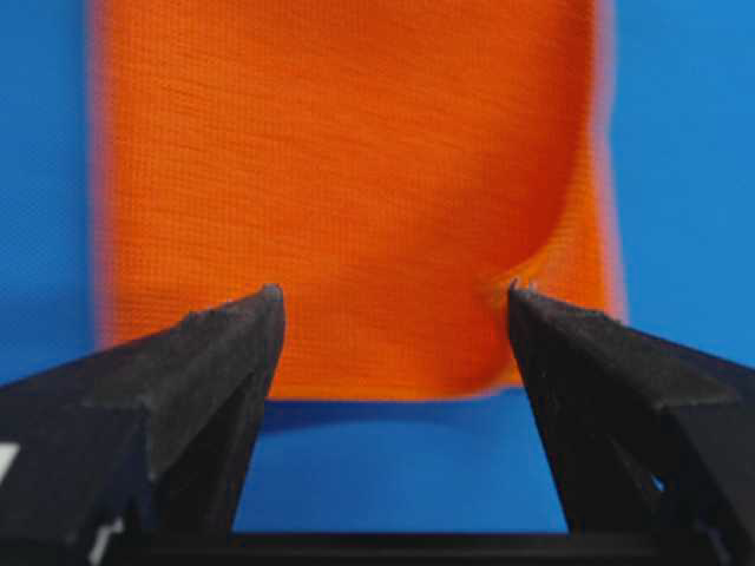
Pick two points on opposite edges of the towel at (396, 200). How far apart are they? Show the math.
Actual span ≈ 14.4 cm
Opposite edges: (99, 200), (604, 200)
Apparent span = 604 - 99 = 505 px
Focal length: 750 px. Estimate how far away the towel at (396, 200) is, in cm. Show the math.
Distance from the camera = focal length * actual span / apparent span = 750 * 14.4 / 505 = 21.4 cm
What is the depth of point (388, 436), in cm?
20.5
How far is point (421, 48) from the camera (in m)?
0.220
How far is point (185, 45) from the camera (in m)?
0.208
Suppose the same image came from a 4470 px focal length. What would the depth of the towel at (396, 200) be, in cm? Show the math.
Distance from the camera = focal length * actual span / apparent span = 4470 * 14.4 / 505 = 127.5 cm
